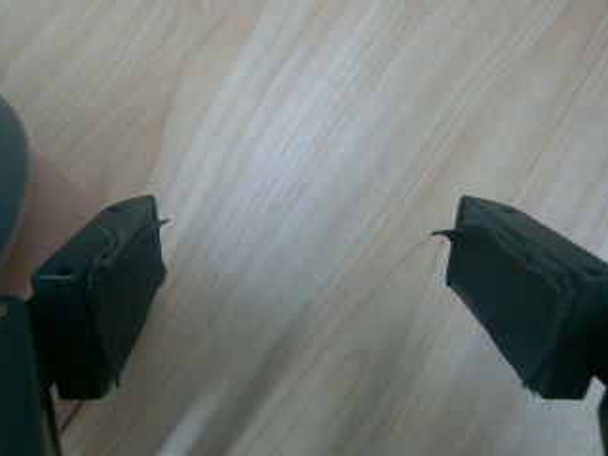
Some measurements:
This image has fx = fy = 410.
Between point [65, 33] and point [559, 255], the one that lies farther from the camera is point [65, 33].
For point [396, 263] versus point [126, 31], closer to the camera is point [396, 263].
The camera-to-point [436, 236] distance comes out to 14.3 cm.
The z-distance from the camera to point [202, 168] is 16.8 cm.
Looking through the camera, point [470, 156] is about 15.2 cm away.
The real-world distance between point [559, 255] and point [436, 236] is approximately 6.8 cm.
